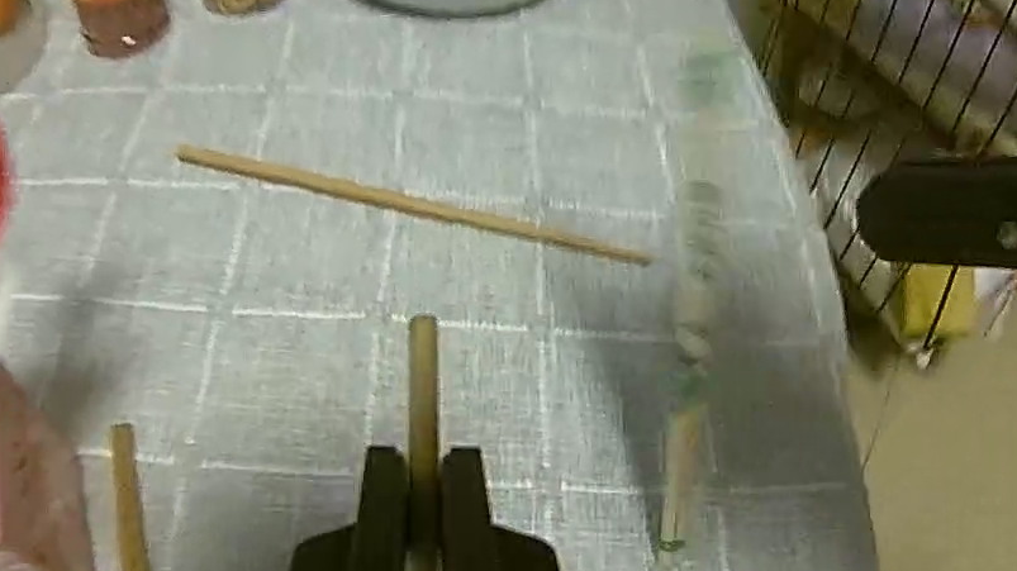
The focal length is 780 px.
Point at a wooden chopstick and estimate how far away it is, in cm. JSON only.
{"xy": [190, 156], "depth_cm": 37.8}
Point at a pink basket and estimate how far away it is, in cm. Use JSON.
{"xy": [14, 567], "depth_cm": 19.5}
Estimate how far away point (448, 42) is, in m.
0.448
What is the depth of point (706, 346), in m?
0.324
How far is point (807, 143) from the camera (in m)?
0.622
